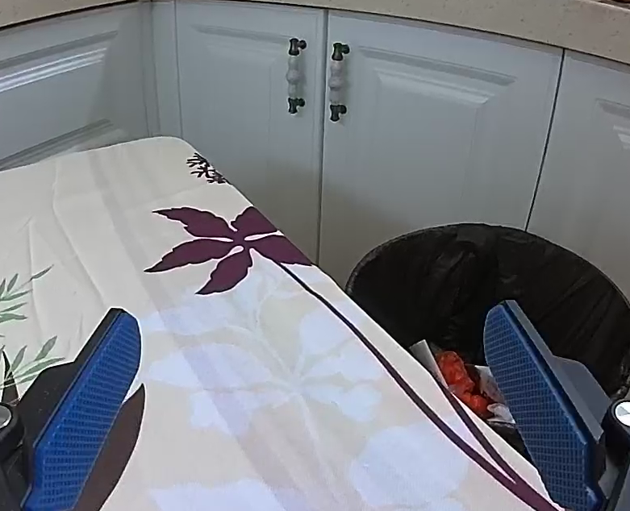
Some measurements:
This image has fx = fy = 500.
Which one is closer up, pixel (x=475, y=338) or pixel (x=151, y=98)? Pixel (x=475, y=338)
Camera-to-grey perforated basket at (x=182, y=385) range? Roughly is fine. Not visible
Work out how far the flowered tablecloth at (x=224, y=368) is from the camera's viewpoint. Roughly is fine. 0.26 meters
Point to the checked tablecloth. Checked tablecloth not found
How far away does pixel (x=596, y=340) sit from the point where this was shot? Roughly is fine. 0.42 meters
